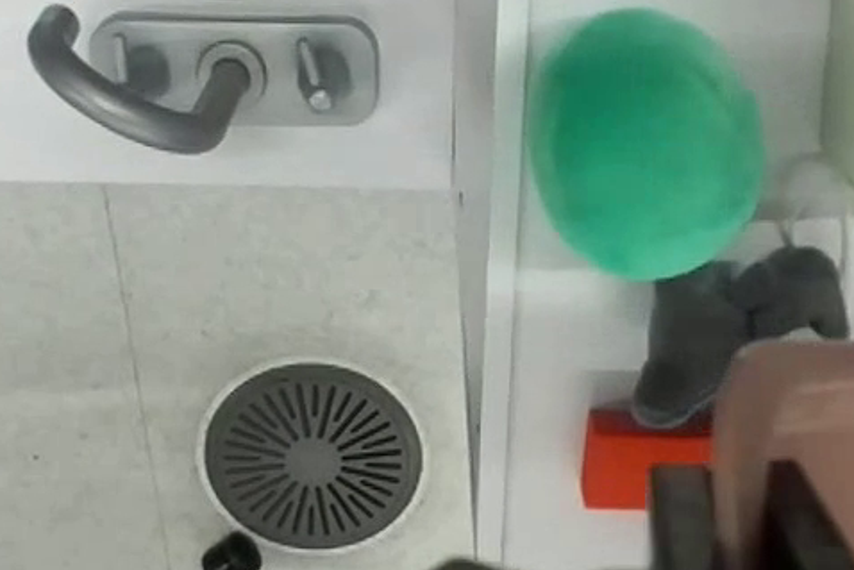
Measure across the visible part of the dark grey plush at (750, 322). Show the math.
True size: about 6.1 cm
Endpoints: (644, 361), (842, 290)
Size in pixels = sqrt((842 - 644)^2 + (361 - 290)^2) = 210 px
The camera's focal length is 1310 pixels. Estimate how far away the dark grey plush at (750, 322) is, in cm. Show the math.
Distance from the camera = focal length * true size / size in pixels = 1310 * 6.1 / 210 = 38.1 cm
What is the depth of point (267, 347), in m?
1.340
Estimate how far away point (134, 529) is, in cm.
145.1
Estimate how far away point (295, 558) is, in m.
1.470
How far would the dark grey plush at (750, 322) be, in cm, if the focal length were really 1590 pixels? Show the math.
Distance from the camera = focal length * true size / size in pixels = 1590 * 6.1 / 210 = 46.2 cm
